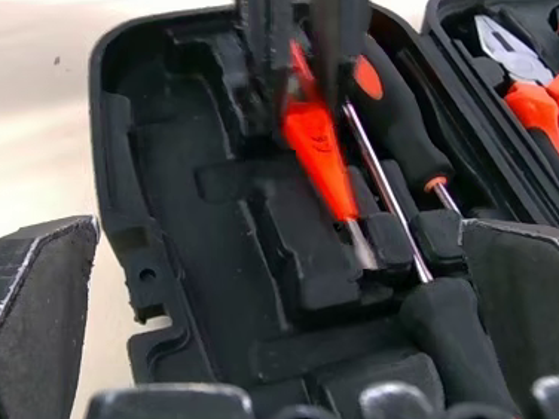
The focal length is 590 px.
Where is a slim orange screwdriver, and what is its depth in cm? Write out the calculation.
Position in the image: (309, 125)
Opposite edges: (301, 165), (339, 152)
Span in the image = sqrt((339 - 301)^2 + (165 - 152)^2) = 40 px
Physical span ≈ 1.4 cm
Distance from the camera = focal length * physical span / span in the image = 590 * 1.4 / 40 = 20.6 cm
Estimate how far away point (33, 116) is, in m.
0.24
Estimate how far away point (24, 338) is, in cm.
6.8
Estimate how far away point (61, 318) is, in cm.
8.2
